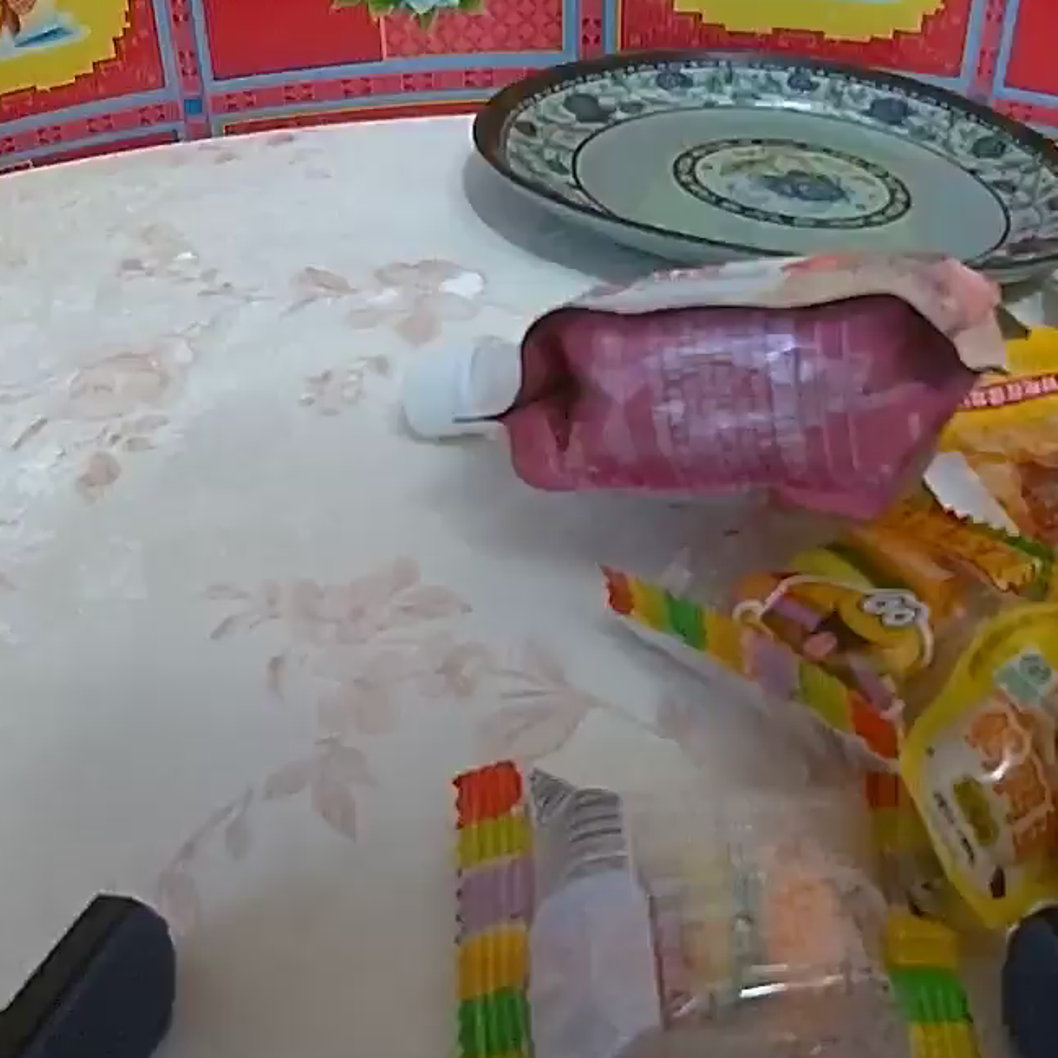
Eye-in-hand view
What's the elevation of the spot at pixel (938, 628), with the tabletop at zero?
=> approx. 2.3 cm
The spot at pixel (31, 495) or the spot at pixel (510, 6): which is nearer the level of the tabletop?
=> the spot at pixel (31, 495)
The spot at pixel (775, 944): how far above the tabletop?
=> approx. 2.1 cm
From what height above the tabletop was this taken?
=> approx. 11.2 cm
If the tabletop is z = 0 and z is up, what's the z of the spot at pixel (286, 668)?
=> approx. 0.0 cm
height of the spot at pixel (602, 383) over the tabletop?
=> approx. 3.8 cm
